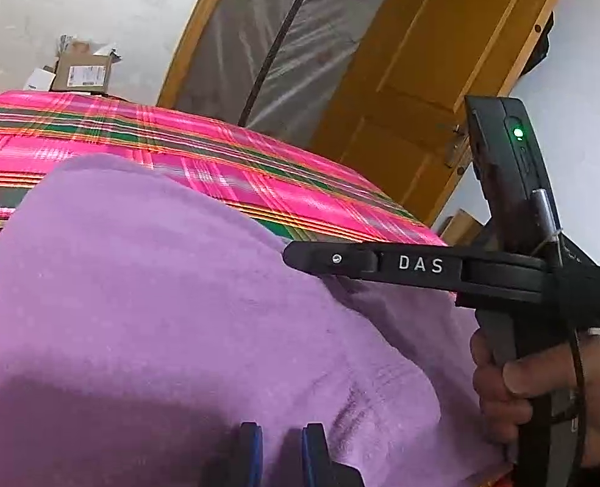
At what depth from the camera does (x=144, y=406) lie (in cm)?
10.3

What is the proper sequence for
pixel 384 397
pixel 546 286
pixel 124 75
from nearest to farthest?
pixel 546 286 < pixel 384 397 < pixel 124 75

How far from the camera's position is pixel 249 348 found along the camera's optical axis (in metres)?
0.145

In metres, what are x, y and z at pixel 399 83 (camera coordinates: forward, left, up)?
(1.389, -0.393, 0.666)

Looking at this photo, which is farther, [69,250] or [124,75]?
[124,75]

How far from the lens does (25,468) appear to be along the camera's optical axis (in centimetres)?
6.8

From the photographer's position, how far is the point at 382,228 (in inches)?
19.49

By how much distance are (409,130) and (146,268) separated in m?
1.276

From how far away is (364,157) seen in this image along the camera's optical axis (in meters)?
1.483

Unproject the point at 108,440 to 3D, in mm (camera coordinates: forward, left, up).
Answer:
(89, 57, -55)

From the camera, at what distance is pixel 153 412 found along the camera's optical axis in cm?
10.3

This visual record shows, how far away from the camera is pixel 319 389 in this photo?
0.474 ft

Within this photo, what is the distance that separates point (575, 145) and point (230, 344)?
51.01 inches

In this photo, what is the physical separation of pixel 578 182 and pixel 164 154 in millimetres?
1159

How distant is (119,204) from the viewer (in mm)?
178

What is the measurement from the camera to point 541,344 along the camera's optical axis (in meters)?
0.148

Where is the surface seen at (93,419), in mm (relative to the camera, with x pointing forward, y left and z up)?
(91, 63, -50)

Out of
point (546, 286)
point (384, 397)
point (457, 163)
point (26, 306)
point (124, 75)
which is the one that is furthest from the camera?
point (124, 75)

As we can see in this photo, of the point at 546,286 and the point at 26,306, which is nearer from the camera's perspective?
the point at 26,306

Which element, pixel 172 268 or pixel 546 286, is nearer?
pixel 546 286

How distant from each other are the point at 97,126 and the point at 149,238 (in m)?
0.327

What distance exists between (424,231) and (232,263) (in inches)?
19.21

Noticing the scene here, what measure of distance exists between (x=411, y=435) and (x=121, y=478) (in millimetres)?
124
